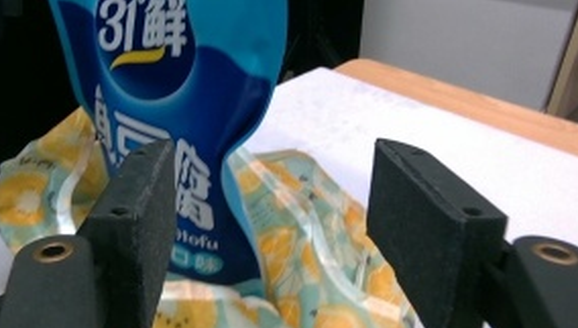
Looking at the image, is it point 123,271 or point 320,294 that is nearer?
point 123,271

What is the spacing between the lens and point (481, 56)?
1.51 meters

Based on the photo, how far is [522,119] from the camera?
0.52m

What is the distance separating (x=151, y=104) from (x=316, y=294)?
0.413ft

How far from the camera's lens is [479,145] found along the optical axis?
45.8cm

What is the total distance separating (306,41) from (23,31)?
87.2 centimetres

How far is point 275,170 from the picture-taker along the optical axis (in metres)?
0.32

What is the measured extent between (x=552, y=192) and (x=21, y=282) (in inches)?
16.80

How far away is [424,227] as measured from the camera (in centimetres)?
8.6

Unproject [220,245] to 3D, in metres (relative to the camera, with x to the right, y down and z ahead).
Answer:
(-0.032, 0.038, 0.205)

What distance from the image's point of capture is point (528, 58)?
55.85 inches

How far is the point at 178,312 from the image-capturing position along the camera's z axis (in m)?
0.18

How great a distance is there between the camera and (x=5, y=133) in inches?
45.43

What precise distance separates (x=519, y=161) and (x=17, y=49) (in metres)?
1.17

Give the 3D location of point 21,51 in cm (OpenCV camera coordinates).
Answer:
(-71.4, -29.9, 108.9)

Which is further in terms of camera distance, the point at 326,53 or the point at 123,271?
the point at 326,53

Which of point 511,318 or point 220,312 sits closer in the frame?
point 511,318

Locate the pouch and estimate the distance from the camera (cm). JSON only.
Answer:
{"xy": [161, 23], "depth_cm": 18.6}

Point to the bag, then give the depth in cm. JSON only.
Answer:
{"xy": [314, 237], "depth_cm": 26.2}
